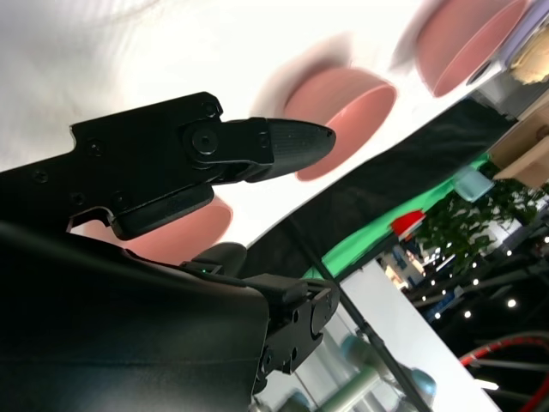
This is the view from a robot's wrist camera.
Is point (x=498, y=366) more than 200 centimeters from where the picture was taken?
yes

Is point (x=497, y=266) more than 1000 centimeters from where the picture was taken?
no

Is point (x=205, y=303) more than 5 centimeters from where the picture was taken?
yes

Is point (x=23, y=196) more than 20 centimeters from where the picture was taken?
no

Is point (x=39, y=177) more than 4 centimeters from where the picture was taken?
yes

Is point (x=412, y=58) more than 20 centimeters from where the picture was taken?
yes

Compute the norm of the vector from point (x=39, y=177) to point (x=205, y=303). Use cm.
4.2

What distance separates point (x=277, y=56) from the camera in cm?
25.6

